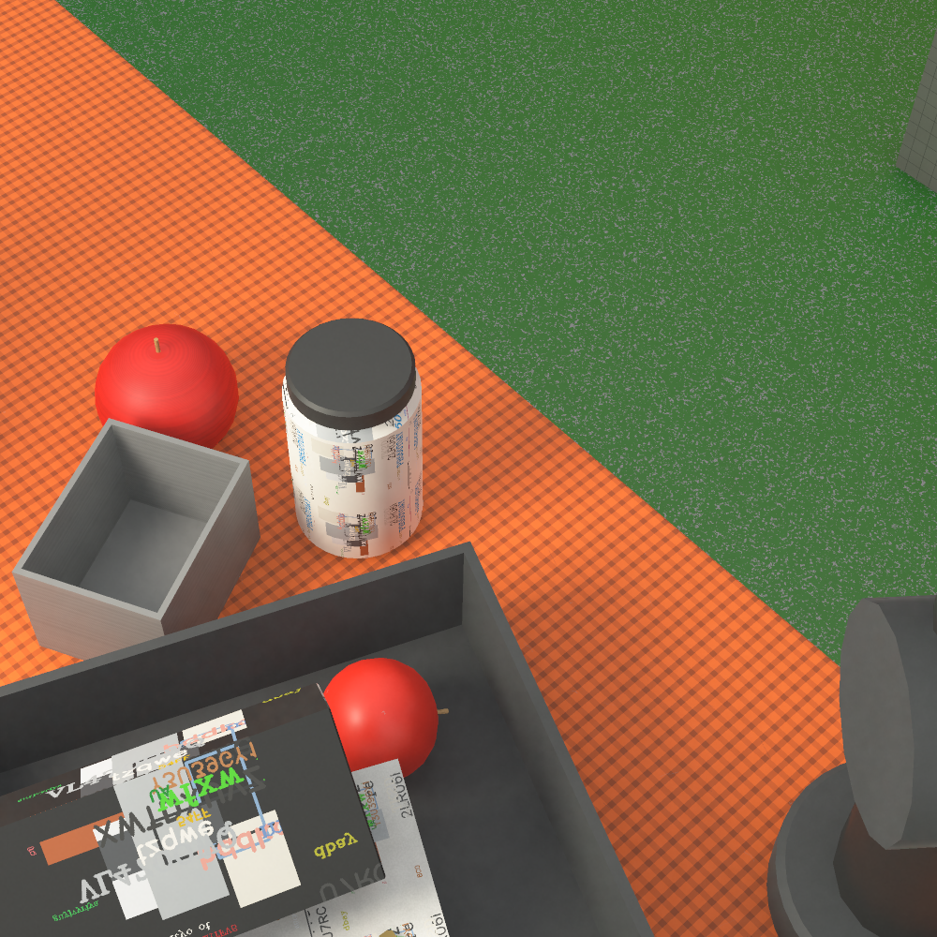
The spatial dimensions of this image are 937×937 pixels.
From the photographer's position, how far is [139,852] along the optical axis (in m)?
0.710

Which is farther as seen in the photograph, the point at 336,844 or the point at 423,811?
the point at 423,811

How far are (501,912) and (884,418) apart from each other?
143.9 centimetres

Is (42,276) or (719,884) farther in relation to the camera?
(42,276)

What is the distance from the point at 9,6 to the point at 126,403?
471mm

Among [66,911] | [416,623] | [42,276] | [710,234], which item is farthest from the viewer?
[710,234]

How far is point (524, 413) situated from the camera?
1.013 m

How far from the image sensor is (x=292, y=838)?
2.380 ft

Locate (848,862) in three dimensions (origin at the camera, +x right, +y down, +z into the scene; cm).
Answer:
(18.0, 18.7, 77.4)

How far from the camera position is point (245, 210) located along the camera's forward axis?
1.117 meters

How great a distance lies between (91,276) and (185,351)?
172 millimetres

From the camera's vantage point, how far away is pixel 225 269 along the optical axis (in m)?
1.083

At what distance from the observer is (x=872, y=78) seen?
8.312 feet

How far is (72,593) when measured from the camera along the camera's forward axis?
0.843 m

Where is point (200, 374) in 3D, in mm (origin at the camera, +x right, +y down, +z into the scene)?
(-154, -54, 937)

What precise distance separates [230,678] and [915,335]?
5.110 ft

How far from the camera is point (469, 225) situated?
7.631 ft
